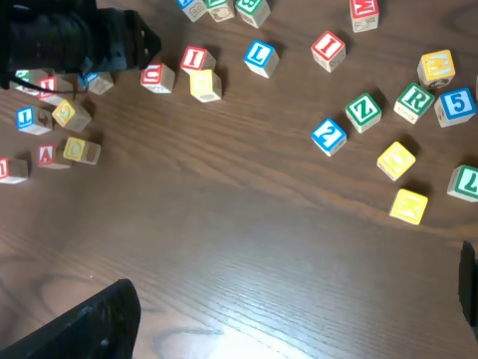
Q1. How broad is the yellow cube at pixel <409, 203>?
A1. About 3.1cm.

